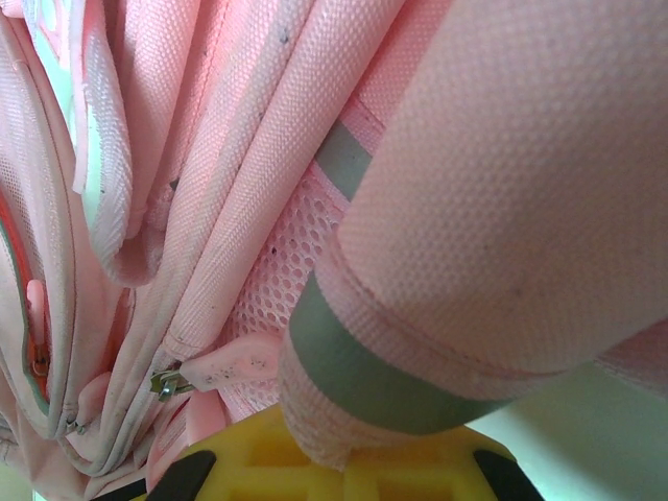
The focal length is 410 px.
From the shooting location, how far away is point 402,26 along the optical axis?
0.076m

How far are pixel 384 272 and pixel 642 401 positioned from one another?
64 millimetres

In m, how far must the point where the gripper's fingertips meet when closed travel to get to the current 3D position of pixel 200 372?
0.044

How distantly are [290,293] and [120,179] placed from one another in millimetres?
48

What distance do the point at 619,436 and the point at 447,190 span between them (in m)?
0.070

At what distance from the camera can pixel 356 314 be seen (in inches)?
2.07

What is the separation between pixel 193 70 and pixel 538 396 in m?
0.107

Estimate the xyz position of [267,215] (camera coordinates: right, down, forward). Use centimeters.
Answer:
(-1.5, -0.9, 9.5)

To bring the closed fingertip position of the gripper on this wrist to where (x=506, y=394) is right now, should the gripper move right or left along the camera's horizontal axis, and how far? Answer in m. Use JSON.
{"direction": "right", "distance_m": 0.022}

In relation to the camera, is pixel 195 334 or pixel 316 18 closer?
pixel 316 18

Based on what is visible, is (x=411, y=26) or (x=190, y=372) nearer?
(x=411, y=26)

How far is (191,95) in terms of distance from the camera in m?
0.097

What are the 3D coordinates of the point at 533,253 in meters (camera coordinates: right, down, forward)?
(0.023, 0.000, 0.048)

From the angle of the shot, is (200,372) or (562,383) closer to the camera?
(562,383)

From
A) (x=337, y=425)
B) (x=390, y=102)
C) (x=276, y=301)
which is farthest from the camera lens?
(x=276, y=301)

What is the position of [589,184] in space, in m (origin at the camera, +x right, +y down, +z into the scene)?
(0.028, -0.008, 0.044)

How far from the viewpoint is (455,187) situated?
1.85 inches

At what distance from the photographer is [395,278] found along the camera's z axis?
0.169ft

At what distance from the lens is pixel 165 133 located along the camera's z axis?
3.90 inches

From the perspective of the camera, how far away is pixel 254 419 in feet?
0.238

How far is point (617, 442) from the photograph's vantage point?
0.267 feet

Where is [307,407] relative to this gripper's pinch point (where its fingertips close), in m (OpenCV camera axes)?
(-0.006, -0.013, -0.034)

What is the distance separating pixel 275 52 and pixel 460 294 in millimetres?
59

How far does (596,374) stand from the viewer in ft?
0.268

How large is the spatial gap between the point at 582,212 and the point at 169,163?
92 mm

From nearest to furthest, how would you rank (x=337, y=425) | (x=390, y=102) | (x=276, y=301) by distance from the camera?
1. (x=337, y=425)
2. (x=390, y=102)
3. (x=276, y=301)
